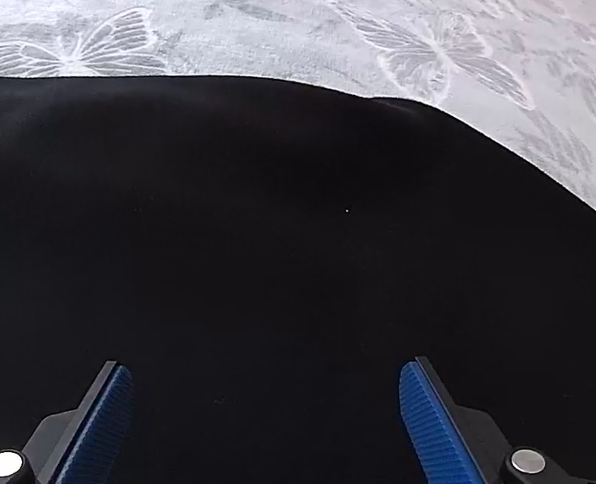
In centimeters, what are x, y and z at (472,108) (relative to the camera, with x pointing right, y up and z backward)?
(11.7, 8.9, -29.2)

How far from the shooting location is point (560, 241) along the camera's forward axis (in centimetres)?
21.7

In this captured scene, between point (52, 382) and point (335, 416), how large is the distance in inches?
3.67

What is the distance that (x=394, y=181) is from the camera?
8.20 inches

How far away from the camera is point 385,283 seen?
181 mm

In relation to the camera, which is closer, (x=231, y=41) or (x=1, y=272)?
(x=1, y=272)

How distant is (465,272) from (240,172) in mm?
102

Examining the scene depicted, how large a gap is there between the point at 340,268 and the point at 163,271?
0.066 m

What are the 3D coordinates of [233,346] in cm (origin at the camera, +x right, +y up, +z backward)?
(-2.1, -3.5, -15.3)

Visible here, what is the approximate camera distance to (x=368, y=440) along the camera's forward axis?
0.477 feet

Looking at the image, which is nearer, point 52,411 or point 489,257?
point 52,411

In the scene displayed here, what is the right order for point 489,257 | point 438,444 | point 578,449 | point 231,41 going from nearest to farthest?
point 438,444 → point 578,449 → point 489,257 → point 231,41

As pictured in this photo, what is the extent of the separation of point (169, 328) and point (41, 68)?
19.3 centimetres

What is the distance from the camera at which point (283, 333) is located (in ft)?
0.523

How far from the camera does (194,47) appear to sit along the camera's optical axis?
0.885 ft

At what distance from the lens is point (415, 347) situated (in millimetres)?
168

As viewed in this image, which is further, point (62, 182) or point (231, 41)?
point (231, 41)

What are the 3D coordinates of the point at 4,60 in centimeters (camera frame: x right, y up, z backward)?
(-18.0, 11.5, -23.7)

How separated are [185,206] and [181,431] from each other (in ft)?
0.273

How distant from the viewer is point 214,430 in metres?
0.136

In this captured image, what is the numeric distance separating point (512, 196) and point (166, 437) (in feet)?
0.624

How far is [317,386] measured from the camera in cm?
15.2

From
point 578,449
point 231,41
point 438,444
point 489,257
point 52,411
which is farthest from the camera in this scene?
point 231,41
